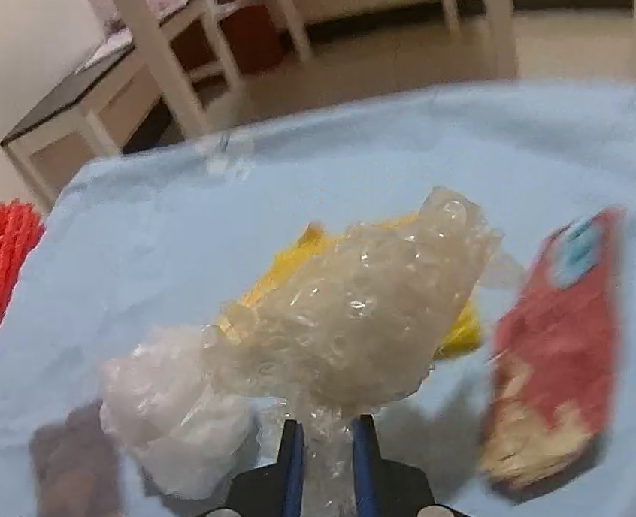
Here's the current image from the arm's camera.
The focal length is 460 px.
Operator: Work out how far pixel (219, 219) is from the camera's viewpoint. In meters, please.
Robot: 0.290 m.
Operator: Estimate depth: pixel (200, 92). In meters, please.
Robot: 1.868 m.
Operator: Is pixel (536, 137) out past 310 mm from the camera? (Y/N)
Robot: N.
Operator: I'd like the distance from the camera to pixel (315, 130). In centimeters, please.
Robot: 30.8 cm.
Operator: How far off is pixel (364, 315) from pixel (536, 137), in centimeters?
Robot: 20.1 cm.
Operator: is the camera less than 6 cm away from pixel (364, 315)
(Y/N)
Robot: N.
